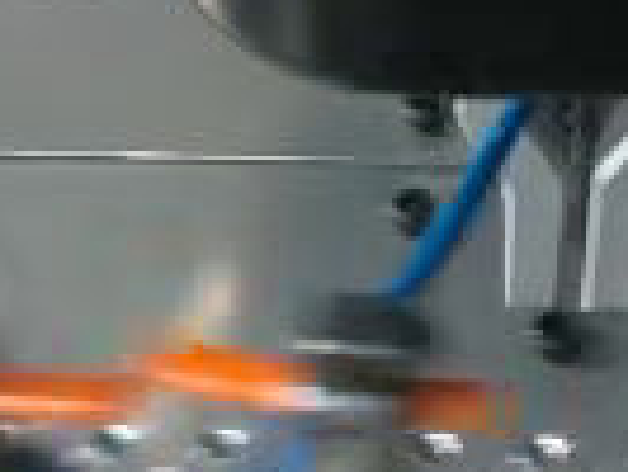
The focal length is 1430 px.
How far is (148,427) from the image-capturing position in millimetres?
275

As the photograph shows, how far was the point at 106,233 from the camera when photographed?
30.6 cm

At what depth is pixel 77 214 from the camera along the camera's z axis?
310 millimetres

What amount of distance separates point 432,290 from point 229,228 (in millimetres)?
46

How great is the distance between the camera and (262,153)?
0.32 metres

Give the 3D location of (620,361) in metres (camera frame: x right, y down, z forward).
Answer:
(0.059, 0.024, 0.273)

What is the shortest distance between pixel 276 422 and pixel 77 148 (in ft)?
0.28

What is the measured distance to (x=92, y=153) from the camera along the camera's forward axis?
0.32m

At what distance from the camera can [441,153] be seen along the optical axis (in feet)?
1.02

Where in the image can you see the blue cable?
[465, 210]

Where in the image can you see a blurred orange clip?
(134, 384)

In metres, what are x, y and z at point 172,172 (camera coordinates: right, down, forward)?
(-0.030, -0.014, 0.315)

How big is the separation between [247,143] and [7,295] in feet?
0.20

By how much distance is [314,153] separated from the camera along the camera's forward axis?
31.4cm

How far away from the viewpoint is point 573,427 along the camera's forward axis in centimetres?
26.5
